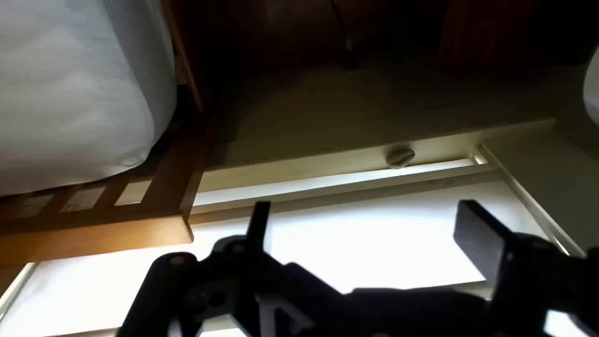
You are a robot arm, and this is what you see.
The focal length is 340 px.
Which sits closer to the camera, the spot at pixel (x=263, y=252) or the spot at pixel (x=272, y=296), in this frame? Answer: spot at pixel (x=272, y=296)
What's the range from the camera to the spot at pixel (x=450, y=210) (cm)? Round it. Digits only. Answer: 57
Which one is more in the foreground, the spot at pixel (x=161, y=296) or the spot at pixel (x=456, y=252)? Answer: spot at pixel (x=161, y=296)
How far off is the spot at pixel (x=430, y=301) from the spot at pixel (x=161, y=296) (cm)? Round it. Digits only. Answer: 7
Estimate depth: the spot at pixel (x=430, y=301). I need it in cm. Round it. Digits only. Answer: 9
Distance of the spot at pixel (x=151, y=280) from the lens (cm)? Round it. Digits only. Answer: 10
